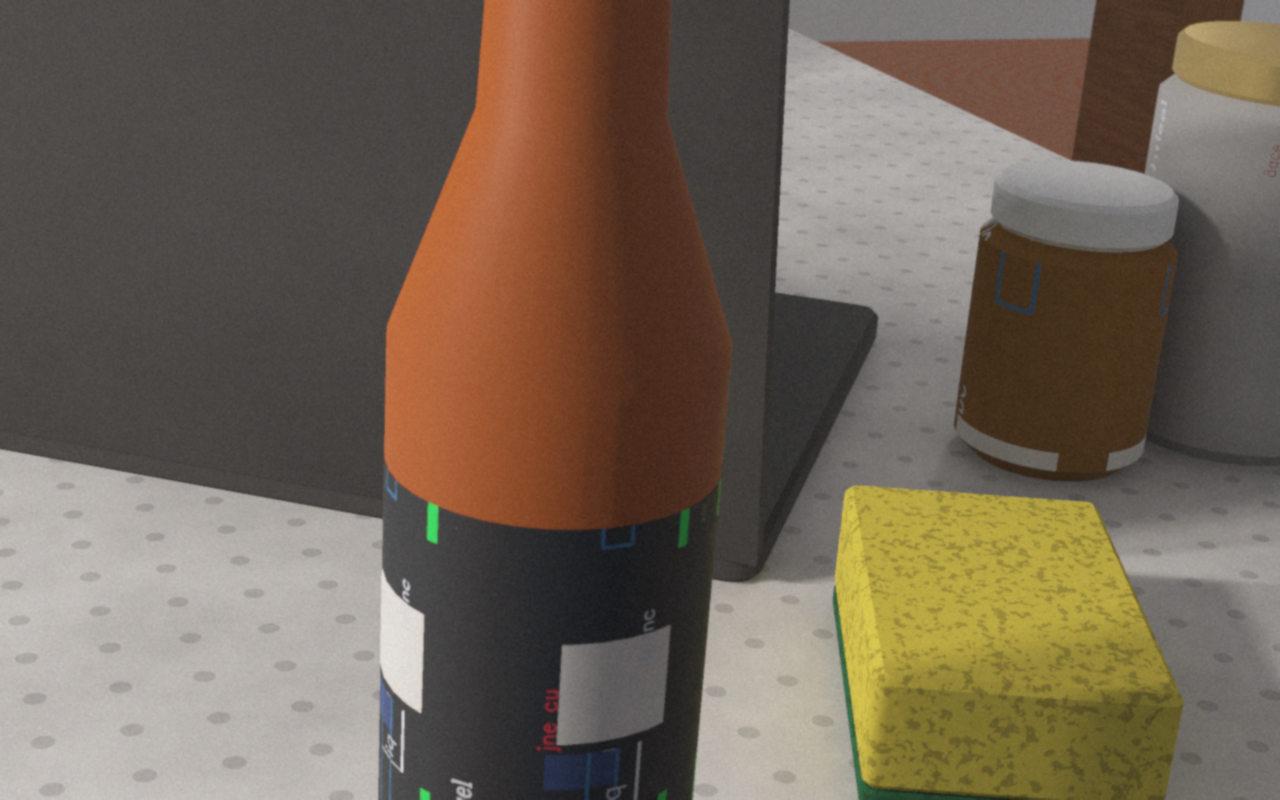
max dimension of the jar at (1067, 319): 10.7 cm.
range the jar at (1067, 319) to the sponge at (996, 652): 19.0 cm.
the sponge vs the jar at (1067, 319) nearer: The sponge.
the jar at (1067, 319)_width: 6.3 cm.
